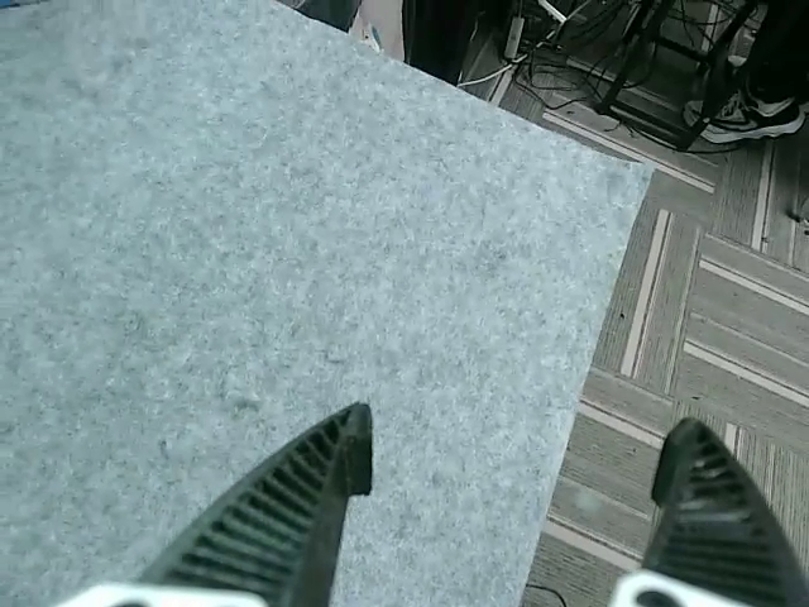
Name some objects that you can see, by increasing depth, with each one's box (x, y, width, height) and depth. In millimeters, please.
- black metal stand: [597, 0, 212, 150], 1334 mm
- black and white sneaker: [684, 91, 121, 53], 1481 mm

